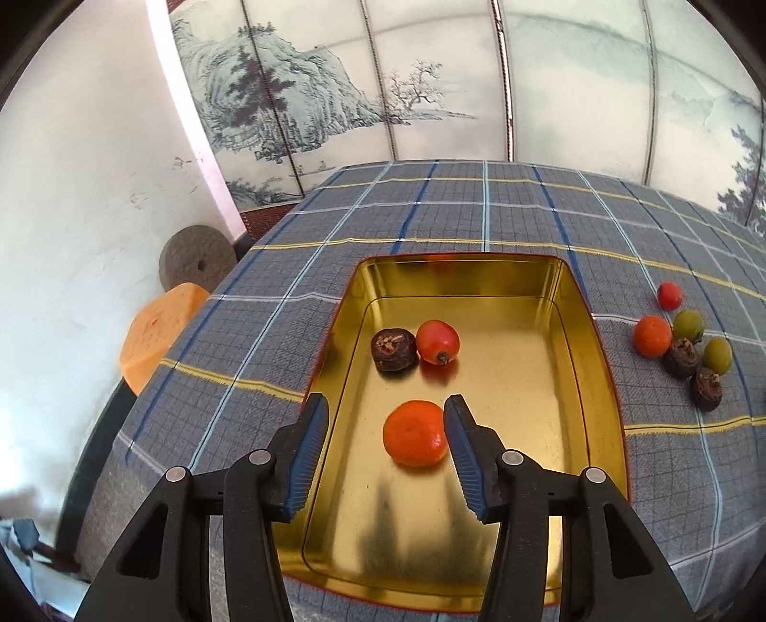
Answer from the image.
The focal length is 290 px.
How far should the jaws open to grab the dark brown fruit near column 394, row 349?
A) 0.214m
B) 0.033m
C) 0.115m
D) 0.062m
B
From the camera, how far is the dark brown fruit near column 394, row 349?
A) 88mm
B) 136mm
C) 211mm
C
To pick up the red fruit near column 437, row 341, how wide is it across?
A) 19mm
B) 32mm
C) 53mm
B
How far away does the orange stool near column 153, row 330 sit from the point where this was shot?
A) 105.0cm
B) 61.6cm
B
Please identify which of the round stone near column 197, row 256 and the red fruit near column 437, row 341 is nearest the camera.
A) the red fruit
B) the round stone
A
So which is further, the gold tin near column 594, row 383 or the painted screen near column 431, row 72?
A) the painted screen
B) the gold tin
A
